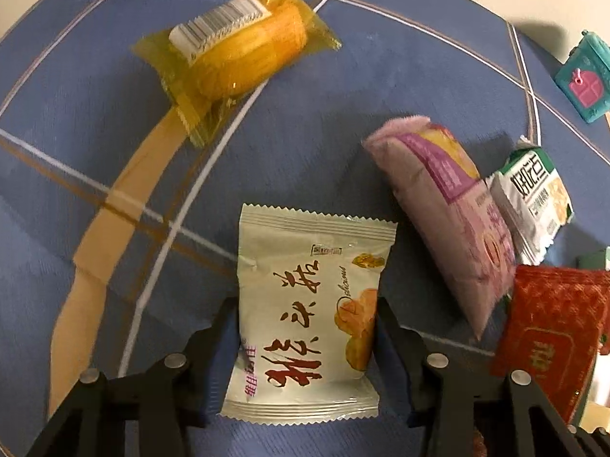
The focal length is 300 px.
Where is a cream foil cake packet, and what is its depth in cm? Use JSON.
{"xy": [307, 270], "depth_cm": 11.1}
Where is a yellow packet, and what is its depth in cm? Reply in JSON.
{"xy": [216, 57], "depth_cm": 12.0}
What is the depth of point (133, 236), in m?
0.127
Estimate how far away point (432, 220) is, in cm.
11.5
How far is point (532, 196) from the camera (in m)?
0.127
